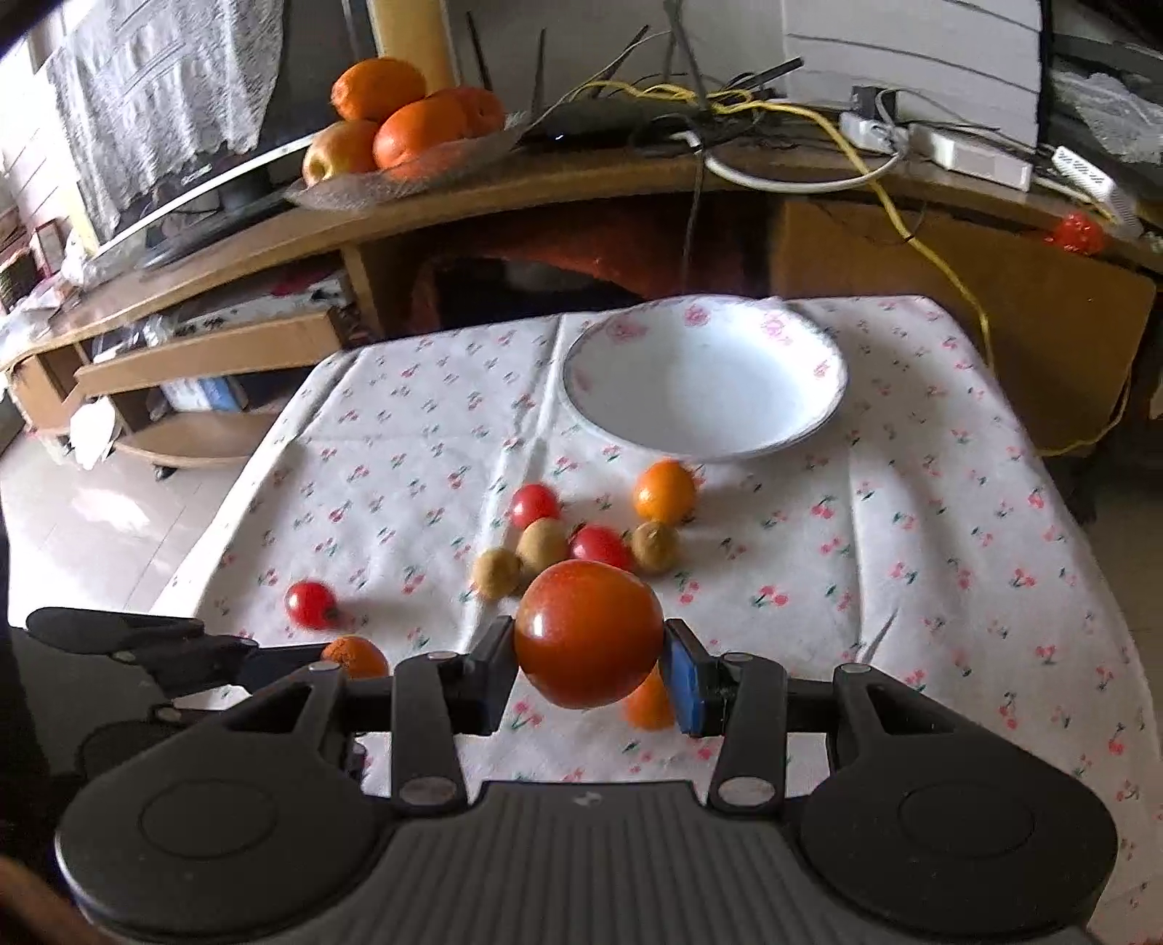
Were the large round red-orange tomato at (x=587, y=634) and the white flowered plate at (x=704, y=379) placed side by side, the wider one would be the white flowered plate.
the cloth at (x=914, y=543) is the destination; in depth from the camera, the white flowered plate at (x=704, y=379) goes closer
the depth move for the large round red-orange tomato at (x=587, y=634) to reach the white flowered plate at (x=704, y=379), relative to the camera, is farther
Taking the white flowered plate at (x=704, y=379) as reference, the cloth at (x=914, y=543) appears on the right side in the photo.
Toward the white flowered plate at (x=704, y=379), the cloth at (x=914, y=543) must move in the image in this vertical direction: up.
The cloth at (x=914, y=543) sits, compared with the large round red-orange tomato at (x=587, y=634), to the right in the photo.
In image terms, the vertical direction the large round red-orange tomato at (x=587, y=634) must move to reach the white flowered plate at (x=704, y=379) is up.
